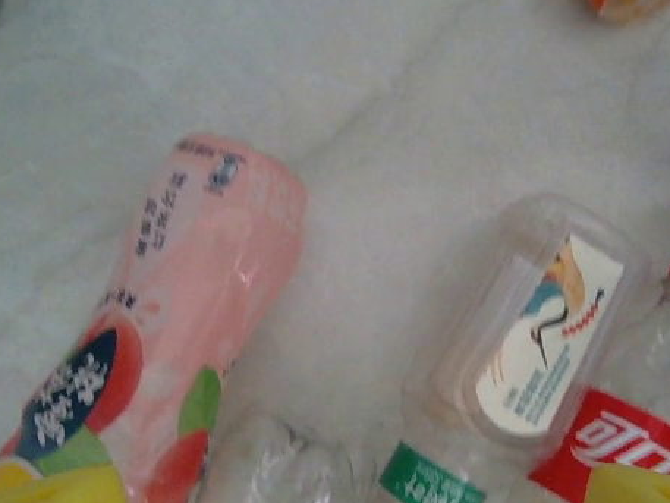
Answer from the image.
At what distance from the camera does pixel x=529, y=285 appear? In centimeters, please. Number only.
21.2
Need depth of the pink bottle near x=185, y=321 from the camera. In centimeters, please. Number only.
19.6
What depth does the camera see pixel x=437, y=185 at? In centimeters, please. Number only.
27.4
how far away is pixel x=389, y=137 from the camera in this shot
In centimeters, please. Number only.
27.4
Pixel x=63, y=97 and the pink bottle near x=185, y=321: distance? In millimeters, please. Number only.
131
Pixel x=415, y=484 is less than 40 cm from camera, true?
Yes
